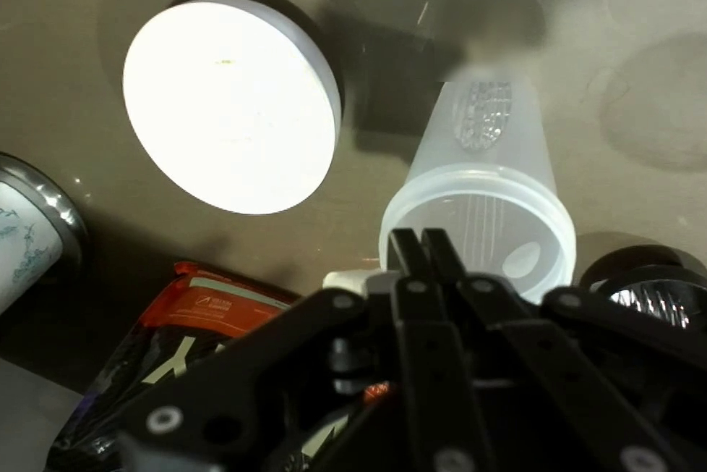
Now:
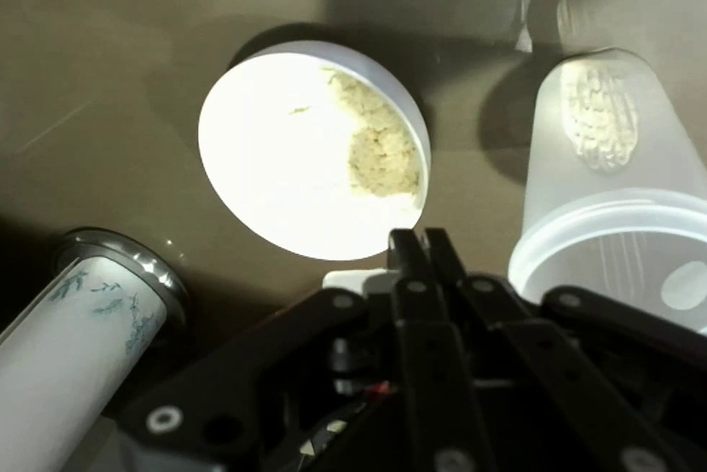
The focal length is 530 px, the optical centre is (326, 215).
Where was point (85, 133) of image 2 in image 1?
[4, 51]
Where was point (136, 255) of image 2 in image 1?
[40, 186]
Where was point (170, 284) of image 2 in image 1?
[71, 221]
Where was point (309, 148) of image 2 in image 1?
[231, 100]
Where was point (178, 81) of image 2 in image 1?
[112, 15]
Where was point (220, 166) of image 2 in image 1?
[141, 103]
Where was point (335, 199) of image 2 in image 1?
[248, 153]
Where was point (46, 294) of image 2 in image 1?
out of view
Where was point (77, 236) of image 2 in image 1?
out of view
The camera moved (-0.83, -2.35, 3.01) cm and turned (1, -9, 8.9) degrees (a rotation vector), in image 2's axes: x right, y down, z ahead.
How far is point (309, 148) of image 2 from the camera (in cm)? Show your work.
Same point in image 1: (231, 100)
Lens distortion: small
With the camera's turn undone = (231, 100) rotated by (-1, 9, -8.9) degrees = (300, 121)
Shift in y = 121 - 148 = -27 px
Pixels from centre = 121 - 215 = -94 px
Depth = (focal length × move down - pixels from centre × move ahead) / shift = (530 × (-2.35) - (-94) × 3.01) / (-27) = (-1245.5 - (-282.94)) / (-27) = -962.56 / (-27) = 35.7 cm
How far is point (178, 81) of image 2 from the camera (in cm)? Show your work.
Same point in image 1: (112, 15)
Lens distortion: small
With the camera's turn undone = (112, 15) rotated by (-1, 9, -8.9) degrees = (179, 63)
Shift in y = 63 - 81 = -18 px
Pixels from centre = 63 - 215 = -152 px
Depth = (focal length × move down - pixels from centre × move ahead) / shift = (530 × (-2.35) - (-152) × 3.01) / (-18) = (-1245.5 - (-457.52)) / (-18) = -787.98 / (-18) = 43.8 cm
